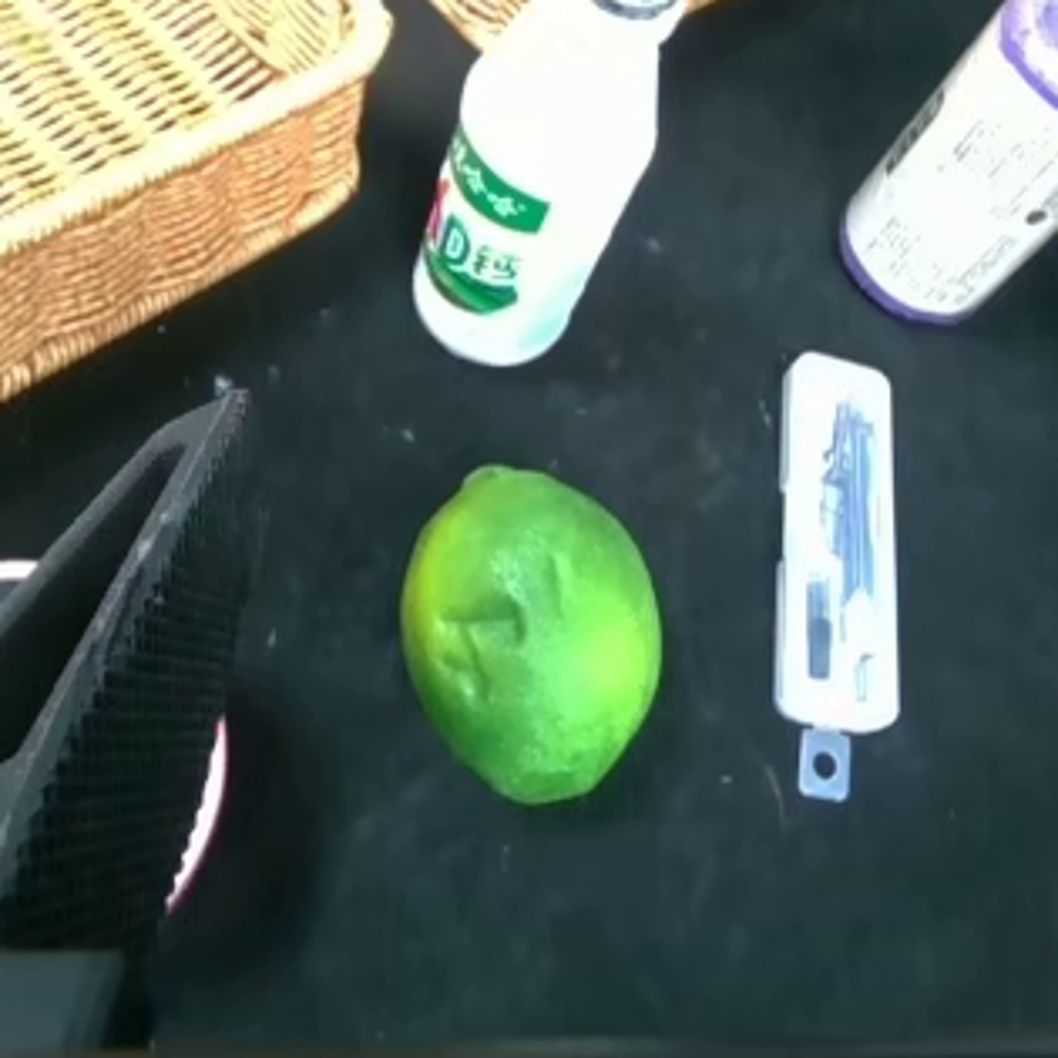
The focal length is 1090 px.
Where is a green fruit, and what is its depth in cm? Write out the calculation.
Position in the image: (529, 633)
Edge pixels: (418, 537), (640, 727)
Size in pixels = sqrt((640 - 418)^2 + (727 - 537)^2) = 292 px
True size ≈ 7.2 cm
Depth = focal length * true size / size in pixels = 1090 * 7.2 / 292 = 26.9 cm
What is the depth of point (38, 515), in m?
0.290
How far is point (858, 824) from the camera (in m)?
0.317
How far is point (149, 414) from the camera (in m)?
0.311
